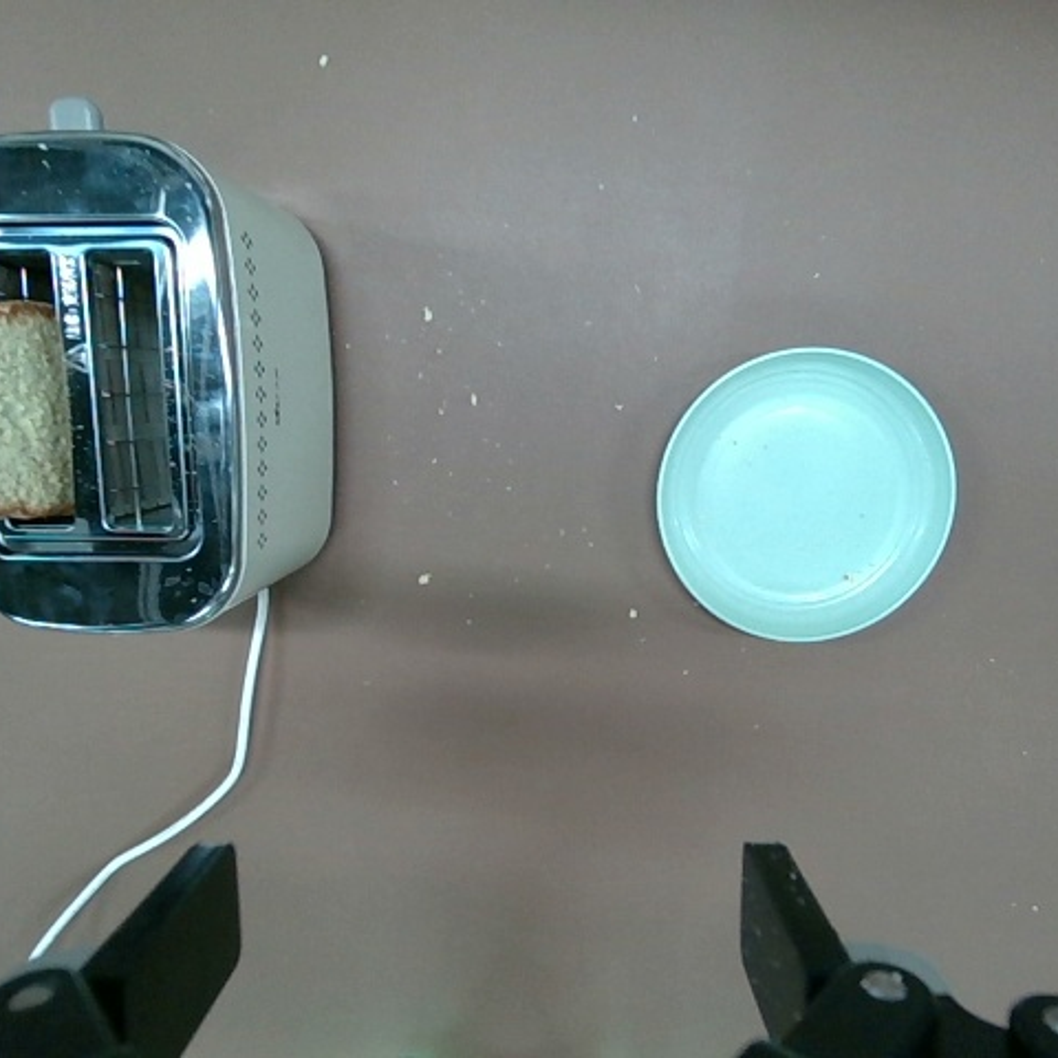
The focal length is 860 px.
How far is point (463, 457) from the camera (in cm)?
59.7
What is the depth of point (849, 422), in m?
0.571
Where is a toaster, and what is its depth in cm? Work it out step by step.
Position in the image: (254, 397)
Endpoints: (116, 131), (149, 628)
Size in the image = √((149 - 116)² + (628 - 131)²) = 498 px
Physical size ≈ 24.2 cm
Depth = focal length × physical size / size in the image = 860 × 24.2 / 498 = 41.8 cm
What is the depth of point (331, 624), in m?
0.622
